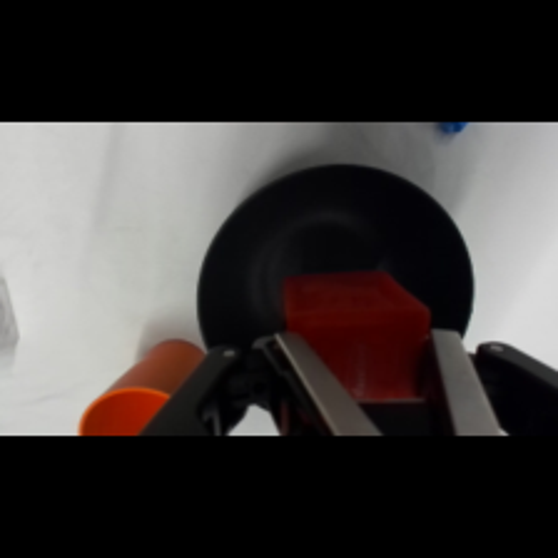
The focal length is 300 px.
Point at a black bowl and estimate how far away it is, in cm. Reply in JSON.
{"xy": [322, 220], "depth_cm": 23.2}
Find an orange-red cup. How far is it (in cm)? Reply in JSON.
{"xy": [135, 389], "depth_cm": 18.5}
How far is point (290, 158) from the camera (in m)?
0.23
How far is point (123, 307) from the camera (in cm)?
25.3
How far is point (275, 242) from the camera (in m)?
0.23
